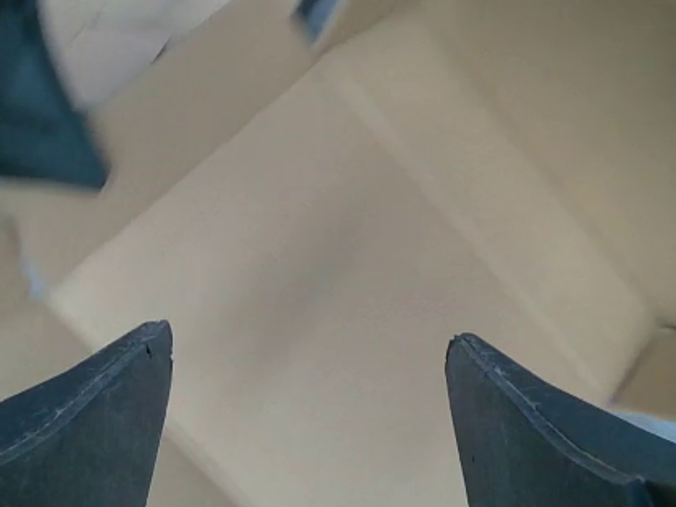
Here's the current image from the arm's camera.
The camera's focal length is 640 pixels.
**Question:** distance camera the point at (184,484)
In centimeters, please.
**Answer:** 29.4 cm.

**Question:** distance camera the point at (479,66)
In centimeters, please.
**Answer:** 34.9 cm.

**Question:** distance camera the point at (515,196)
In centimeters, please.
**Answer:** 37.5 cm.

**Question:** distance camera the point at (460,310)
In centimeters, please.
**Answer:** 36.3 cm.

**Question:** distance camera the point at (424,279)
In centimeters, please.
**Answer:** 35.8 cm.

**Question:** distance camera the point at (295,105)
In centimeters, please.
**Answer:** 33.5 cm.

